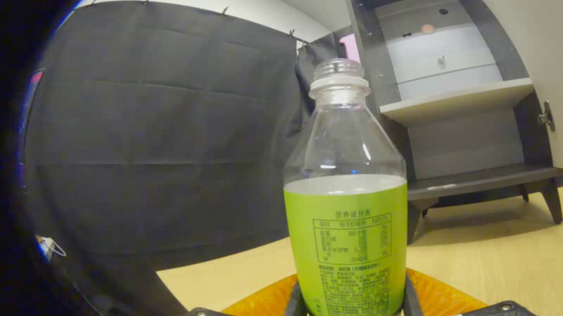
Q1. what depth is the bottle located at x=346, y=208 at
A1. approx. 3.2 inches

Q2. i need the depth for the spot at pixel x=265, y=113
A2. approx. 48.5 inches

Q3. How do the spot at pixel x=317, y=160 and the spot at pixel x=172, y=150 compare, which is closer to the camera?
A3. the spot at pixel x=317, y=160

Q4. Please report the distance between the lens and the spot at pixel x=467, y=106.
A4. approx. 14.9 inches

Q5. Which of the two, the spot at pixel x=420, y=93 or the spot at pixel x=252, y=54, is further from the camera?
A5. the spot at pixel x=252, y=54

